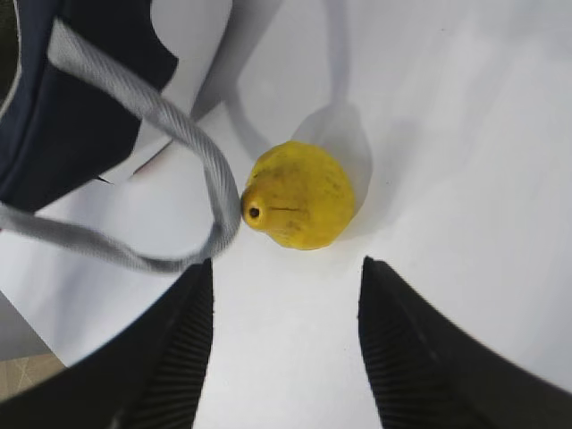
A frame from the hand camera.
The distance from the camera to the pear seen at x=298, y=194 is 26.2 cm.
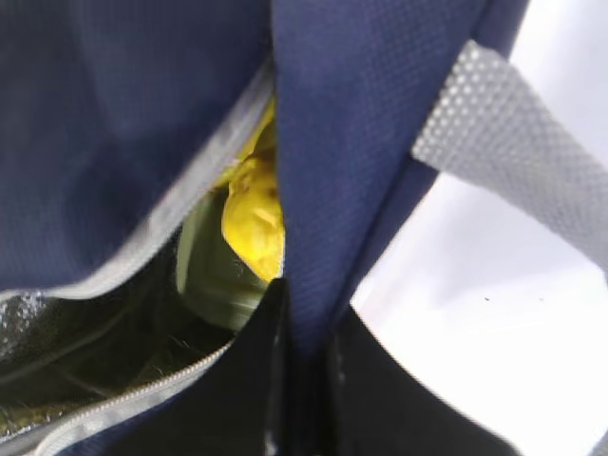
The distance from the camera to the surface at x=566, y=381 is 29.2 cm.
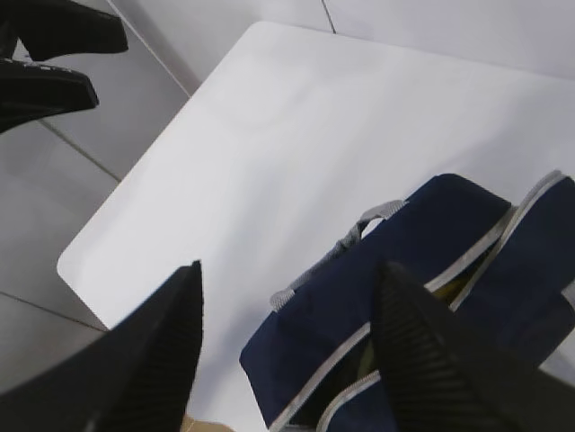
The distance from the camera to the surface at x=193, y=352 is 11.0 cm.
